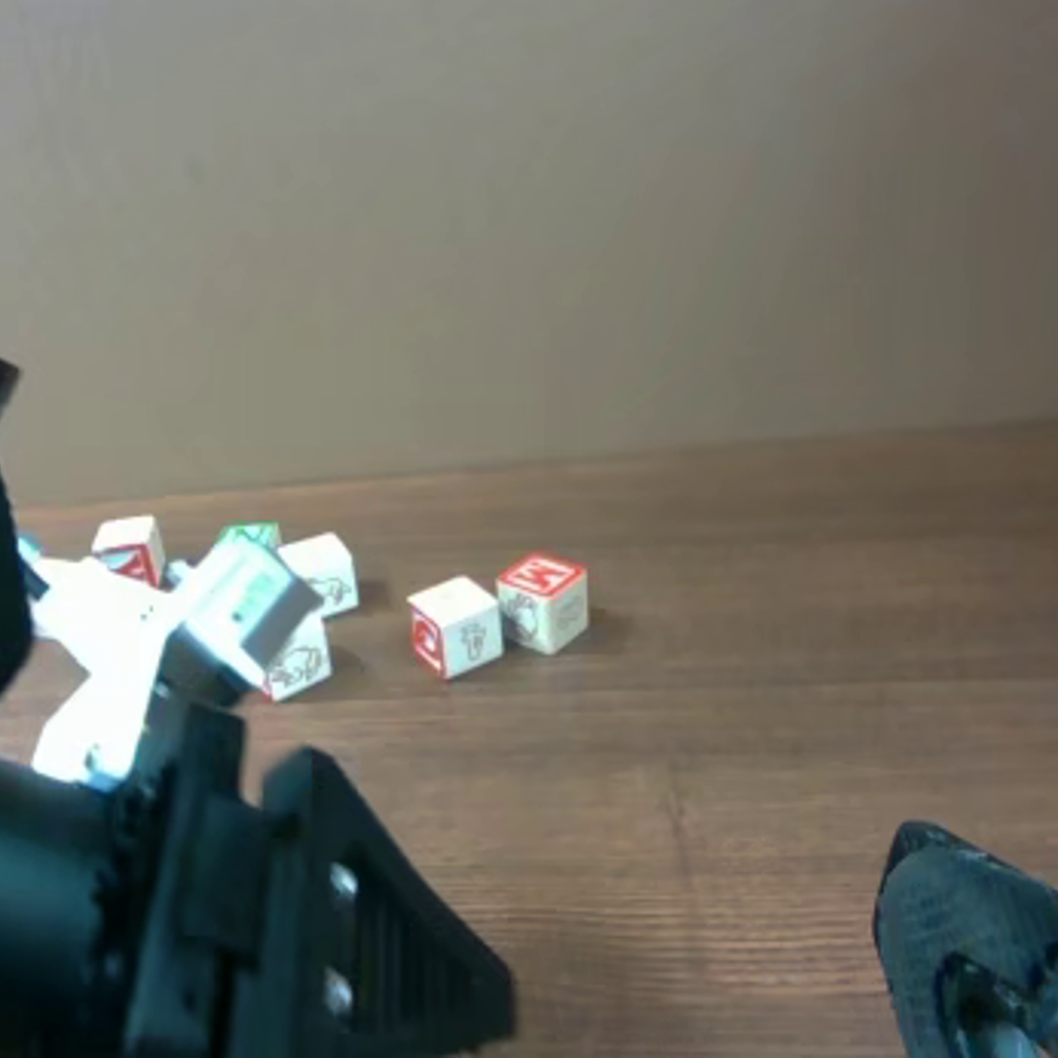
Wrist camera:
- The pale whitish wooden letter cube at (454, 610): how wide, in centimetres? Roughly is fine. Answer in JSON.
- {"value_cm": 4}
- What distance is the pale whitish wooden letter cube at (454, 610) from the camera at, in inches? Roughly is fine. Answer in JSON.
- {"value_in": 17}
